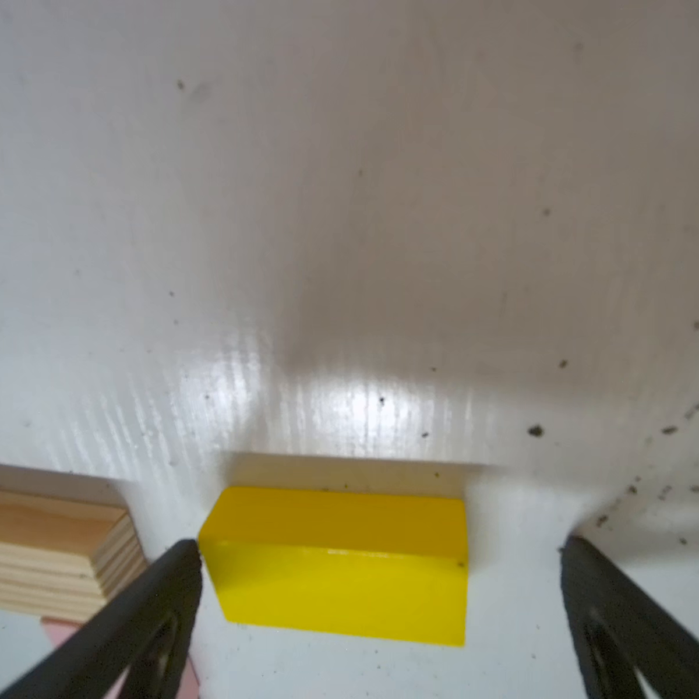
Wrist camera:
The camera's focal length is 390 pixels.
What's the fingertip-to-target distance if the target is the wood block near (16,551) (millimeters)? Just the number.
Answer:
93
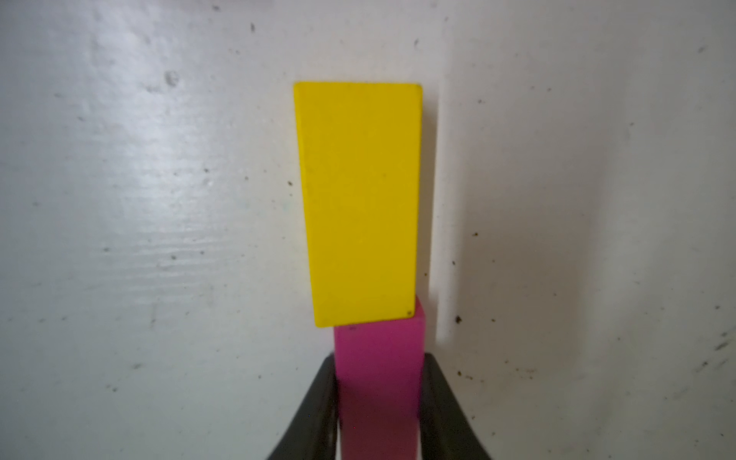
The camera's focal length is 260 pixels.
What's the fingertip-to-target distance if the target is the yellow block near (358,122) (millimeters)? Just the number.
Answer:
81
